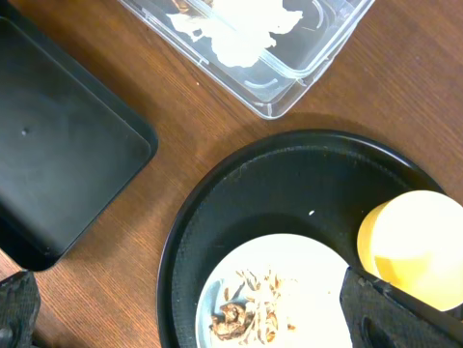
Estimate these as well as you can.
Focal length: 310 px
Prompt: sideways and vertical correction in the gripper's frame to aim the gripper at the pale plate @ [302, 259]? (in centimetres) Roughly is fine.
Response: In the tool frame, pointing the fingers straight at the pale plate @ [302, 259] calls for a shift of 12 centimetres to the right and 16 centimetres down.

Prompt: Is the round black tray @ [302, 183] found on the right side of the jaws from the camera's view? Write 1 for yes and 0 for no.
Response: 1

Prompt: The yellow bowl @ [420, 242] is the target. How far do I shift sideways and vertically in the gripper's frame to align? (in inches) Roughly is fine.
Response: You'd move 10 inches to the right and 6 inches down.

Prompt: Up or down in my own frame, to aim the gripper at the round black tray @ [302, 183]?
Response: It's down.

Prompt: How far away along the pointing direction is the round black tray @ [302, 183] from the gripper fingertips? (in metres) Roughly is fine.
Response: 0.25 metres more.

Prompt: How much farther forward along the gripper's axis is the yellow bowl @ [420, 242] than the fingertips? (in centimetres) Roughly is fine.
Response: I'd say 21 centimetres.

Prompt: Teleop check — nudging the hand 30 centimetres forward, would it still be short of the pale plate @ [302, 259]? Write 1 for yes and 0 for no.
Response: 0

